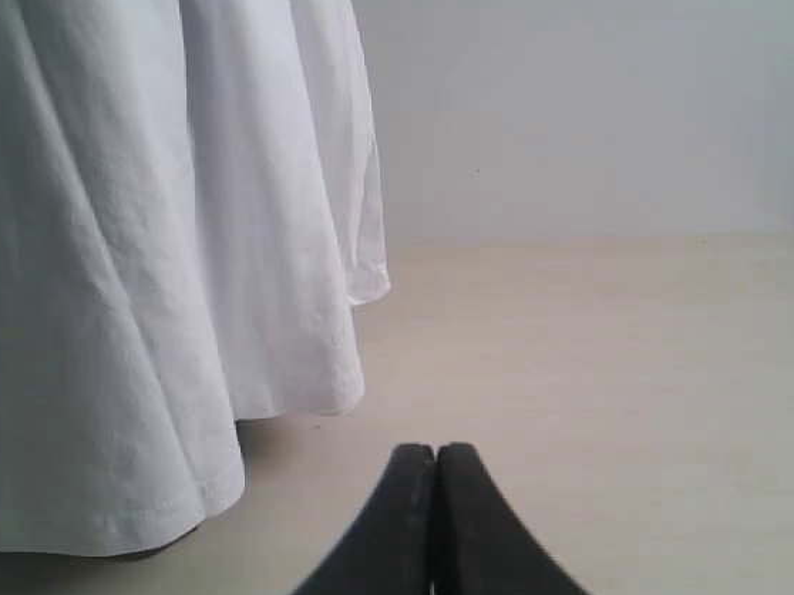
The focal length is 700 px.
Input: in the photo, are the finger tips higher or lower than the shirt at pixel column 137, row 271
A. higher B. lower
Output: B
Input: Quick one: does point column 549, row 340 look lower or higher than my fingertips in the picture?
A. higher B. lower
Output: A
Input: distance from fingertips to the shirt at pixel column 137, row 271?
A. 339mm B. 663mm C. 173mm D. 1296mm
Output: C
